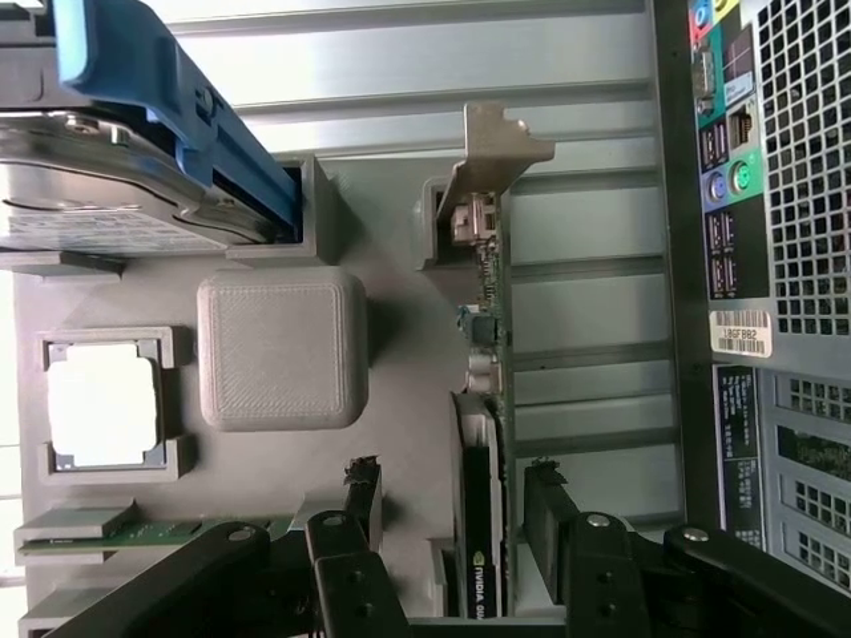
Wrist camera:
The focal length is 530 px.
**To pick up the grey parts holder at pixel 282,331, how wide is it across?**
about 2.9 cm

